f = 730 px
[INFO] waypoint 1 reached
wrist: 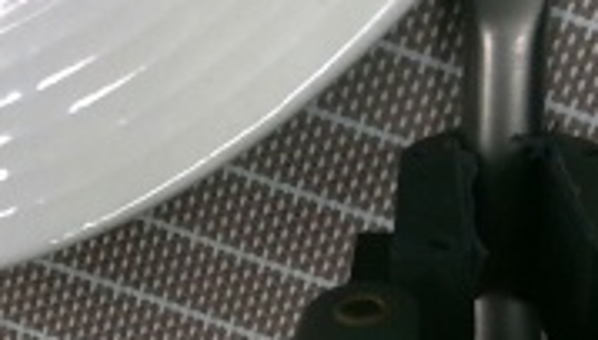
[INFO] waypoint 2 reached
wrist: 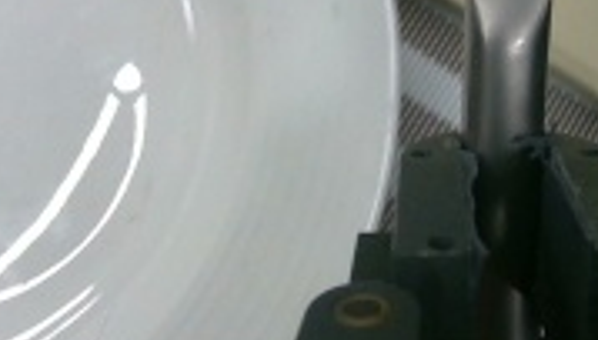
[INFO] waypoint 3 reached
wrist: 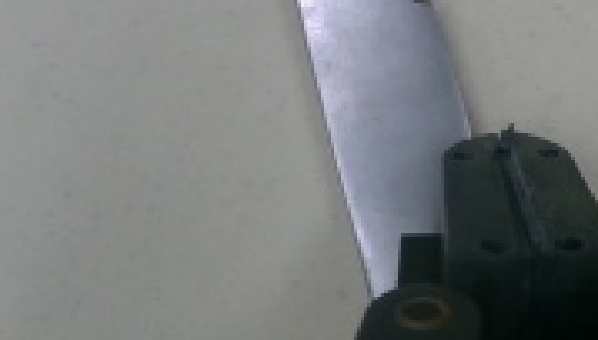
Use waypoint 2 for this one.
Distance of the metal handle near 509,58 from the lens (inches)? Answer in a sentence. The distance from the camera to the metal handle near 509,58 is 4.1 in.
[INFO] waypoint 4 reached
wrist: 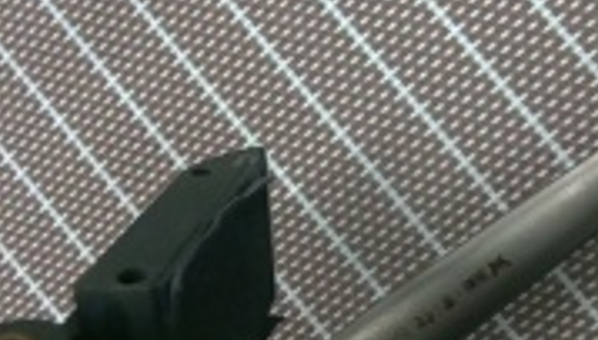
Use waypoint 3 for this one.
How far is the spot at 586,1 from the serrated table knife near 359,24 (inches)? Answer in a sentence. The actual distance between the spot at 586,1 and the serrated table knife near 359,24 is close to 1.5 in.
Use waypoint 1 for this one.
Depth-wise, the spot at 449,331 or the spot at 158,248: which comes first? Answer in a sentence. Between the spot at 449,331 and the spot at 158,248, the one closer to the camera is the spot at 449,331.
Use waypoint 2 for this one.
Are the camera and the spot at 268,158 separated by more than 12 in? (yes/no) No.
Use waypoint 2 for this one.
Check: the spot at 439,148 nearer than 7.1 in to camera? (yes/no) Yes.
